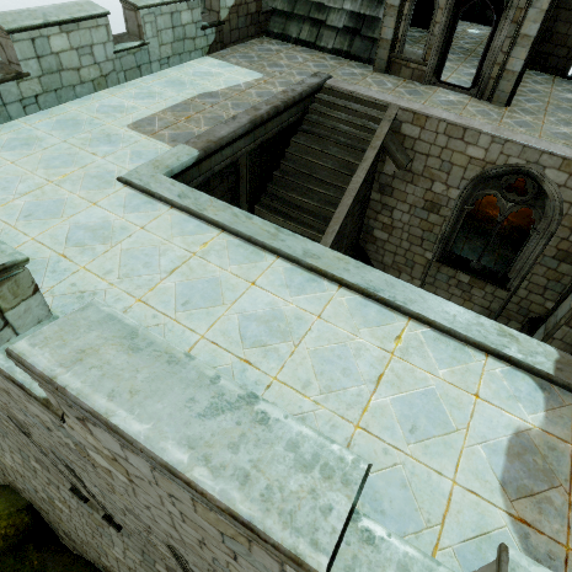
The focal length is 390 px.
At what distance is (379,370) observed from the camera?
4819mm

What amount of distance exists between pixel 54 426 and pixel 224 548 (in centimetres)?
210

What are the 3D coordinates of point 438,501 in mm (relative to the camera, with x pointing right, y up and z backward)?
(1486, -2055, -3908)

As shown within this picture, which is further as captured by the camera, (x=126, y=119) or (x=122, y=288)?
(x=126, y=119)

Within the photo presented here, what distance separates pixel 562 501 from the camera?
155 inches

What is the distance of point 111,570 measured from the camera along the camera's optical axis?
11.3 metres

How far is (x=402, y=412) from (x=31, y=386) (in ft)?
11.8

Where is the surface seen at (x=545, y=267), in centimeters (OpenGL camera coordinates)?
(764, 56, -1105)

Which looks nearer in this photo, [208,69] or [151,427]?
[151,427]

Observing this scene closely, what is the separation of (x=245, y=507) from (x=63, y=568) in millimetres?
12897

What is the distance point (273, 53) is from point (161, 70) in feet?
13.0

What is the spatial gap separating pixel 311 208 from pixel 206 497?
362 inches

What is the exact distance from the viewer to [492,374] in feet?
15.9

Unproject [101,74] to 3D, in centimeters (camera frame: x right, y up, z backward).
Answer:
(-448, 520, -951)

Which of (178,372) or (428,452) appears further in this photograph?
(428,452)

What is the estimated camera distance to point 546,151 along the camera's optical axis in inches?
359

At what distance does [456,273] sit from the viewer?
506 inches

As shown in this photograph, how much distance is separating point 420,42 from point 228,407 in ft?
57.0

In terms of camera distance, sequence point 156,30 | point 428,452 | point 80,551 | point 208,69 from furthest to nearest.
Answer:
point 80,551, point 208,69, point 156,30, point 428,452

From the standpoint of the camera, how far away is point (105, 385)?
2.66 metres

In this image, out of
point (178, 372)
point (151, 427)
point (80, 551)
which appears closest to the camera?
point (151, 427)

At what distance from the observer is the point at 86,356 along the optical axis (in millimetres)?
2817

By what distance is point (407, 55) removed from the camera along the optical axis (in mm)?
11455
